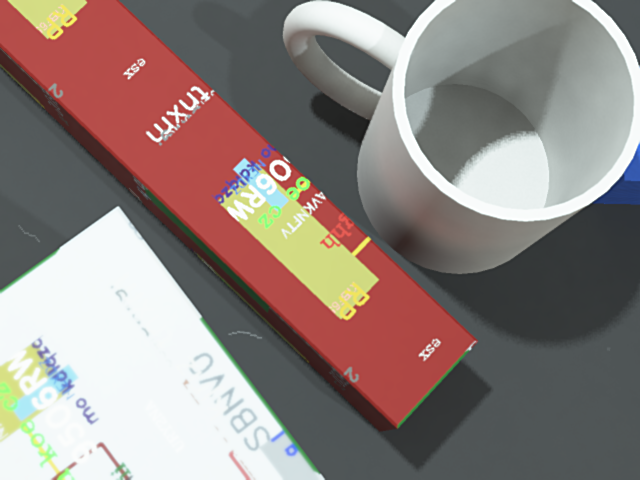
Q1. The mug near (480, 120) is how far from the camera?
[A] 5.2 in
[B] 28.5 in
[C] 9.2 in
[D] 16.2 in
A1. [D]

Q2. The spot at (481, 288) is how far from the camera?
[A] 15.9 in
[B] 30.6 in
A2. [A]

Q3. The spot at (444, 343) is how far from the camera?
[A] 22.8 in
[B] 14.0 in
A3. [B]

